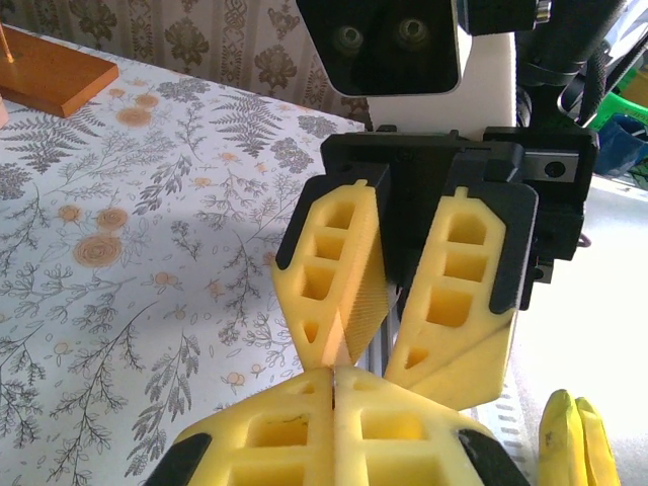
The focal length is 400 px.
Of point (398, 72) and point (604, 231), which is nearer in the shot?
point (398, 72)

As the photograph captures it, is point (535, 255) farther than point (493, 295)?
Yes

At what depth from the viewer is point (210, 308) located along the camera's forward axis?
1.164ft

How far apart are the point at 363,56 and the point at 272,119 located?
48.0 cm

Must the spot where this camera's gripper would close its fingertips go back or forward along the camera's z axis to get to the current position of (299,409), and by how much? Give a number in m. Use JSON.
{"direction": "back", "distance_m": 0.022}

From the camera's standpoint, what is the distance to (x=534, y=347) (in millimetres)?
427

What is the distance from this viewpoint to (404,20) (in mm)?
103

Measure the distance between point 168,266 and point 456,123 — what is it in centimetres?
30.7

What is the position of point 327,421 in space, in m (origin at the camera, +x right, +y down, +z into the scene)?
(0.000, 0.030, 0.067)

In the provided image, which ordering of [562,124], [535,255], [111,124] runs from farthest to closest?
[111,124] > [562,124] > [535,255]

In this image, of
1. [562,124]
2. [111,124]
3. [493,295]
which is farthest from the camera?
[111,124]

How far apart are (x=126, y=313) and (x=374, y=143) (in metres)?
0.283

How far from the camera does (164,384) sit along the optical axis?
30.3cm

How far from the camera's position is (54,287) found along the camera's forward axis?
330mm

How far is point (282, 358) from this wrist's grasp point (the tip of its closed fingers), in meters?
0.260

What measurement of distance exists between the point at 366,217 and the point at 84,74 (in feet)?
1.765

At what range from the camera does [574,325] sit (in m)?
0.465

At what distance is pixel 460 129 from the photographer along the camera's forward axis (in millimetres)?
148

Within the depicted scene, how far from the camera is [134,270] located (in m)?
0.359

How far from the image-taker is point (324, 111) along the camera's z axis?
2.232 feet

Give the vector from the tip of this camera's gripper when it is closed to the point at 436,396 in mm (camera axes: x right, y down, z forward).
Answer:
(25, 2, 1)

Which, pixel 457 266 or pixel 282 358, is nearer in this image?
pixel 457 266

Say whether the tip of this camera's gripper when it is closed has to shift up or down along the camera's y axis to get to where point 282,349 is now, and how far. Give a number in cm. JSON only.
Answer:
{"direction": "down", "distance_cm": 5.9}

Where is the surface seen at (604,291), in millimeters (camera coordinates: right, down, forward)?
(371, 64, 522)

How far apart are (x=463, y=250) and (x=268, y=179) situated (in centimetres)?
40.4

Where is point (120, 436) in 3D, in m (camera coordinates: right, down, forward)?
(-0.145, 0.135, 0.273)

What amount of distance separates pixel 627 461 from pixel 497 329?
1.346 ft
